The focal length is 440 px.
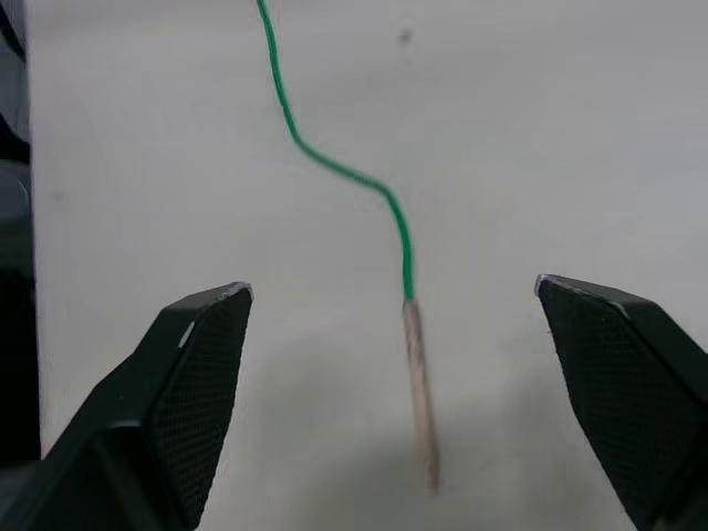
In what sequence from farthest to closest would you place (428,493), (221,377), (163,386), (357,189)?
(357,189), (428,493), (221,377), (163,386)

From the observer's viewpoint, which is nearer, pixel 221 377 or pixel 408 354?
pixel 221 377

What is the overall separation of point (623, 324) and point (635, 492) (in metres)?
0.027

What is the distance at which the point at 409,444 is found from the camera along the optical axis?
0.123 metres

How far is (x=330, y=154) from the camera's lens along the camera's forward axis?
0.567 feet

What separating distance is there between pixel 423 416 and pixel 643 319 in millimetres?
72

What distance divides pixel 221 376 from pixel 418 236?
0.091 meters

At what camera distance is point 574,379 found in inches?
3.44

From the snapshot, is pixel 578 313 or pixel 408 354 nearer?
pixel 578 313

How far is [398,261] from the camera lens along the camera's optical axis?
14.8 centimetres

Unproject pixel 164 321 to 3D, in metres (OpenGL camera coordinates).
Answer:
(-0.031, -0.010, -0.071)

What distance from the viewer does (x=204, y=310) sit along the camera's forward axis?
0.074 m

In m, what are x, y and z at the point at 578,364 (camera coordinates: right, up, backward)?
(0.044, -0.020, -0.086)

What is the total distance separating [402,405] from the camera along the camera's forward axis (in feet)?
0.420

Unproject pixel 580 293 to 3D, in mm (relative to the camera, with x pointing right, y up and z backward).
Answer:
(44, -6, -84)

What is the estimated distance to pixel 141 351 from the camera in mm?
65

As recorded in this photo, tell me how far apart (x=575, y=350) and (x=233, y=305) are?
0.070m

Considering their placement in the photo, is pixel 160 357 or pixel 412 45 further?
pixel 412 45

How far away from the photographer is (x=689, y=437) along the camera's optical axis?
2.40 inches

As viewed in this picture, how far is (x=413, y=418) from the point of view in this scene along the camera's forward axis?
0.414ft

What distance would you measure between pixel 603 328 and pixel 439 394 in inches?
2.43

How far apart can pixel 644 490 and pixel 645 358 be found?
21 mm

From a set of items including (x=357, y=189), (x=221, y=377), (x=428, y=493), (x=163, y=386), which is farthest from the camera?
(x=357, y=189)
